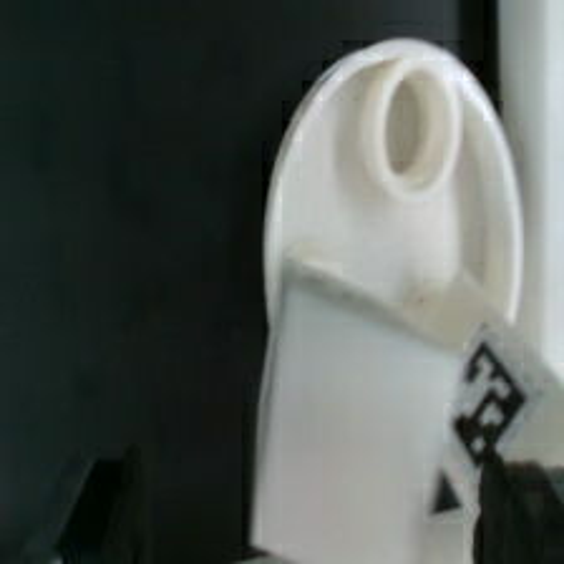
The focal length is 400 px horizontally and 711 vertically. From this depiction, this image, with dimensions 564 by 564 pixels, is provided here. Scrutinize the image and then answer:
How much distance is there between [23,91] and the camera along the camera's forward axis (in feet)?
0.550

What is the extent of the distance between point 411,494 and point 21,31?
0.179m

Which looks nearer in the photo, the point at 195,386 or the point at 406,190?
the point at 406,190

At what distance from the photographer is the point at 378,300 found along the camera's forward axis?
18.0cm

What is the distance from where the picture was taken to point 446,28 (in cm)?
17.5

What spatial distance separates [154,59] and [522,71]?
151mm

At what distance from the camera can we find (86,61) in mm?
168

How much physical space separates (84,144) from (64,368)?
5.9 cm

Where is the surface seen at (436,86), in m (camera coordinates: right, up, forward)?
(0.057, 0.041, 0.151)

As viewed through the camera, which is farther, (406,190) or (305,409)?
(406,190)

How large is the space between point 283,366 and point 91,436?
0.482ft

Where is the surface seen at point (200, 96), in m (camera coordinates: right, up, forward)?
(-0.037, 0.044, 0.172)

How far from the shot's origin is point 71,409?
18.7 cm

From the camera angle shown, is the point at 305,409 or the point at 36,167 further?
the point at 36,167

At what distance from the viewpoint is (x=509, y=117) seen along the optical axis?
170mm

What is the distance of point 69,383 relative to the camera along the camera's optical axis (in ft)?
0.607

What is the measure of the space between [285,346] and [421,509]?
0.122 ft

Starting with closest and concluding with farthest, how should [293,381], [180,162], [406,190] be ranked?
[293,381] → [406,190] → [180,162]

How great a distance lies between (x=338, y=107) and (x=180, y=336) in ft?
0.304

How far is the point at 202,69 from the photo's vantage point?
171mm

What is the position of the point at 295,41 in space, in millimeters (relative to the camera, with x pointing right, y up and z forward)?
(4, 57, 172)

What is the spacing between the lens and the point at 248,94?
173 mm

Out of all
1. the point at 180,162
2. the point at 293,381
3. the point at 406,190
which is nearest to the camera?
the point at 293,381
